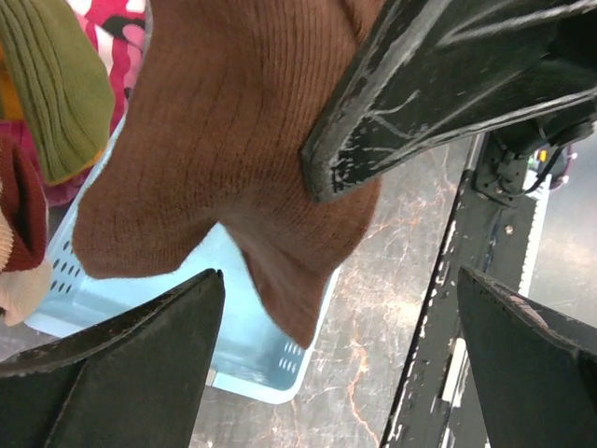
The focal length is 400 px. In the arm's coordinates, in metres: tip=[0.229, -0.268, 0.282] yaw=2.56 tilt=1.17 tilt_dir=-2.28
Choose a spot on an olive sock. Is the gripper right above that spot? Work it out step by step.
Olive sock: at (63, 93)
Going straight down, the gripper lands at: (265, 313)
Offset right in the image: about -0.158 m
Offset up in the image: about 0.142 m
Image right, in the arm's axes = (cos(yaw), sin(yaw)) = (cos(2.56), sin(2.56)) = (-0.836, 0.549)
Image up, in the arm's axes = (-sin(yaw), cos(yaw)) = (-0.549, -0.836)
Move = offset right * image right + offset up * image up = -0.158 * (-0.836, 0.549) + 0.142 * (-0.549, -0.836) = (0.054, -0.205) m
New position = tip + move = (0.229, -0.268) + (0.054, -0.205) = (0.283, -0.473) m
Length of the move = sqrt(0.054^2 + (-0.205)^2) = 0.212 m
Lined up (within 0.02 m)? 0.212 >= 0.02, so no
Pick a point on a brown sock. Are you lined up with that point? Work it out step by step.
Brown sock: at (223, 139)
Going straight down, the gripper lands at: (265, 313)
Offset right in the image: about -0.043 m
Offset up in the image: about 0.017 m
Image right, in the arm's axes = (cos(yaw), sin(yaw)) = (cos(2.56), sin(2.56)) = (-0.836, 0.549)
Image up, in the arm's axes = (-sin(yaw), cos(yaw)) = (-0.549, -0.836)
Move = offset right * image right + offset up * image up = -0.043 * (-0.836, 0.549) + 0.017 * (-0.549, -0.836) = (0.027, -0.038) m
New position = tip + move = (0.229, -0.268) + (0.027, -0.038) = (0.256, -0.306) m
Length of the move = sqrt(0.027^2 + (-0.038)^2) = 0.047 m
Lined up (within 0.02 m)? 0.047 >= 0.02, so no
